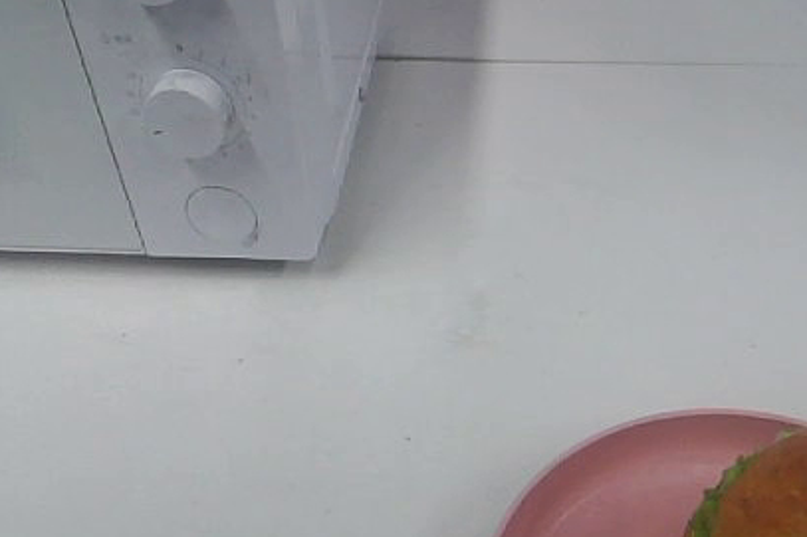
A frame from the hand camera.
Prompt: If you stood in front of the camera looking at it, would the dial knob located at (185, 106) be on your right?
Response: yes

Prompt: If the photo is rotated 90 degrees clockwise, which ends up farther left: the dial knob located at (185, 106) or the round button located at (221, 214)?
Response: the round button

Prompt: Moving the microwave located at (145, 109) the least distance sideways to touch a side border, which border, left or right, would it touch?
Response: left

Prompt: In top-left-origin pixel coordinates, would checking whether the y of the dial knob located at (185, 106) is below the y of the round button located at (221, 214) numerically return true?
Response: yes

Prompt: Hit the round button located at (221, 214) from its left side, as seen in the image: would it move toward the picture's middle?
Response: yes

